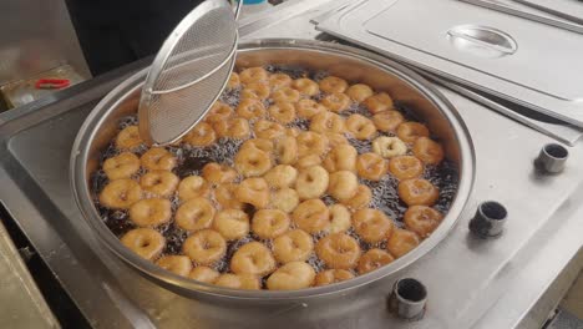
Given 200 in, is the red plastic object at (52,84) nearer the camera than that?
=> yes
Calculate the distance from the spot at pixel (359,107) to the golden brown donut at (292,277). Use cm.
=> 41.5 cm
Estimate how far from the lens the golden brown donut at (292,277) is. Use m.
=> 0.963 m
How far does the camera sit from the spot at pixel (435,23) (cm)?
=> 139.6 cm
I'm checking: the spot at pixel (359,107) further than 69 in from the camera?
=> no
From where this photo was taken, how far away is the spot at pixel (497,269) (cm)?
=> 93.1 cm
